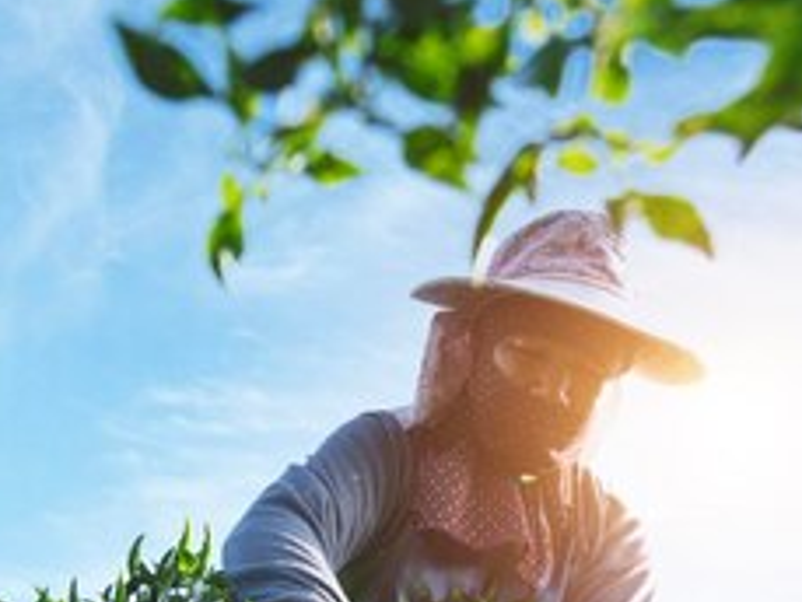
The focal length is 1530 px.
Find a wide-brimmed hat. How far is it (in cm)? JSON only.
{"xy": [569, 281], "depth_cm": 190.8}
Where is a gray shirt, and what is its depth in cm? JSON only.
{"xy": [411, 572], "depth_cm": 191.9}
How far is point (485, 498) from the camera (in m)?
1.95
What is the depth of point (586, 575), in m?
1.99
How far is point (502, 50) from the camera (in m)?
0.62
